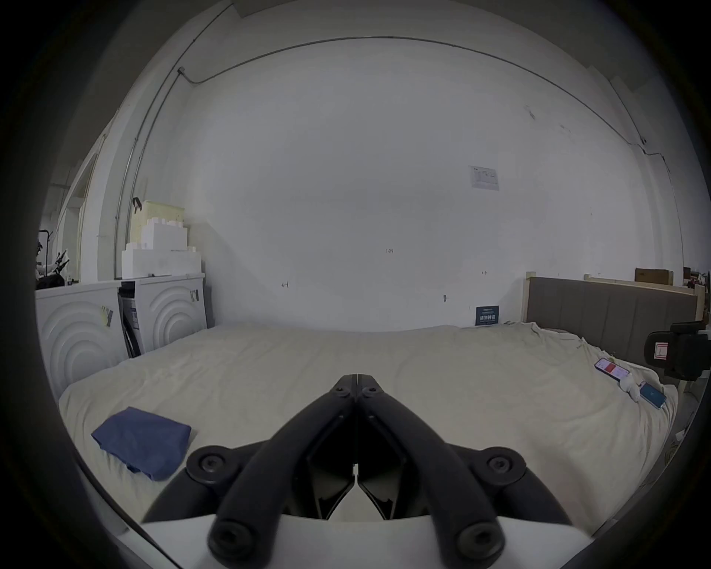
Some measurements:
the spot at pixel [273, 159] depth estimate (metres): 1.211
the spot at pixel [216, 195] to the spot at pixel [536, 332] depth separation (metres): 0.447
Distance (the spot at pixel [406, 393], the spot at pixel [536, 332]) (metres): 0.858
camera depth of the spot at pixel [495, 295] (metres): 1.161
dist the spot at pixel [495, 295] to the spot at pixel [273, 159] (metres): 1.739
